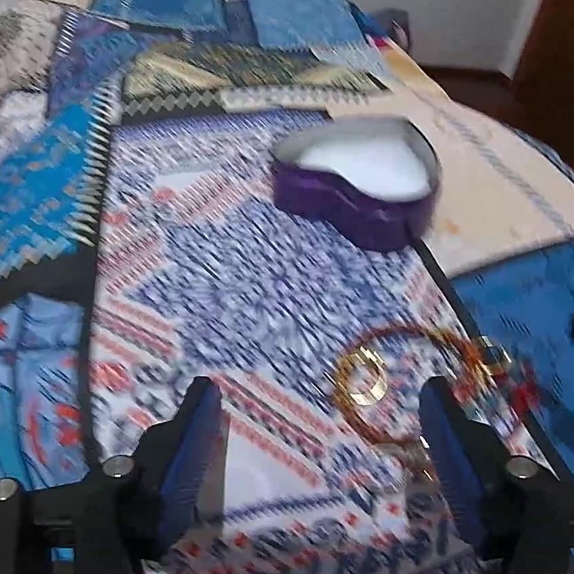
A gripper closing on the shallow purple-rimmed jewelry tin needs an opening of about 91 mm.
